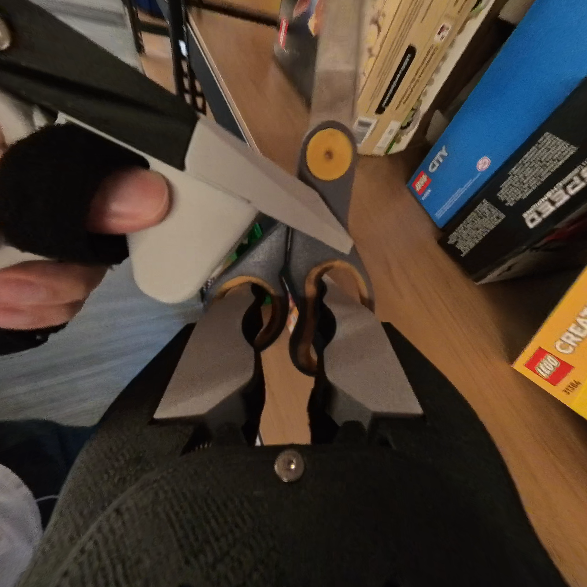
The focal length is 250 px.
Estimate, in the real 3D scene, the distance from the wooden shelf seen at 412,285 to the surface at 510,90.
Around 173 mm

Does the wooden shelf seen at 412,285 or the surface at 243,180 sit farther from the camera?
The wooden shelf seen at 412,285

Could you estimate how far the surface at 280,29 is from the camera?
Around 368 mm

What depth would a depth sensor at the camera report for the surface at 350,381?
Around 72 mm

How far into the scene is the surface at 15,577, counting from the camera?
Around 217 mm

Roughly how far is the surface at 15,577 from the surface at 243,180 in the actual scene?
Around 392 mm

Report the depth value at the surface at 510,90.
Around 199 mm

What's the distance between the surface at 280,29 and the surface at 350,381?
Around 516 mm

